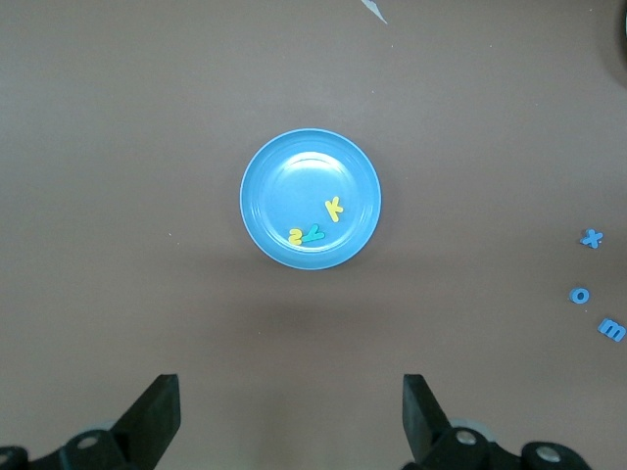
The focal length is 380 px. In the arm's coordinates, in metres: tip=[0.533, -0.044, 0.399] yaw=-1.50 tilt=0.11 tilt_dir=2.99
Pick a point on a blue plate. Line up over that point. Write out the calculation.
Blue plate: at (310, 193)
Where the gripper would land: (316, 228)
Gap right in the picture ≈ -0.008 m
Gap up in the picture ≈ 0.050 m
Picture right, in the arm's axes = (cos(yaw), sin(yaw)) = (cos(-1.50), sin(-1.50)) = (0.071, -0.997)
Picture up, in the arm's axes = (-sin(yaw), cos(yaw)) = (0.997, 0.071)
Move = gap right × picture right + gap up × picture up = -0.008 × (0.071, -0.997) + 0.050 × (0.997, 0.071) = (0.049, 0.012) m
Target = tip + move = (0.533, -0.044) + (0.049, 0.012) = (0.582, -0.032) m
Length of the move = √(0.049² + 0.012²) = 0.050 m
Lined up before the move (within 0.02 m)? 0.050 ≥ 0.02, so no
